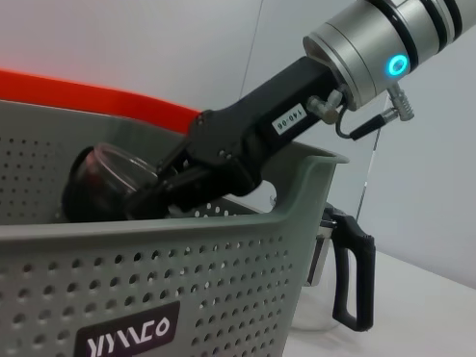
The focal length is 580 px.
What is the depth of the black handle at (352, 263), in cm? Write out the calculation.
Actual size ≈ 11.0 cm
Endpoints: (349, 215), (357, 331)
Size in the image = √((357 − 349)² + (331 − 215)²) = 116 px
Depth = focal length × actual size / size in the image = 580 × 11.0 / 116 = 55.0 cm
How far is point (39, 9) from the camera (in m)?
0.469
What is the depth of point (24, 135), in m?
0.472
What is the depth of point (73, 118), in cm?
50.0
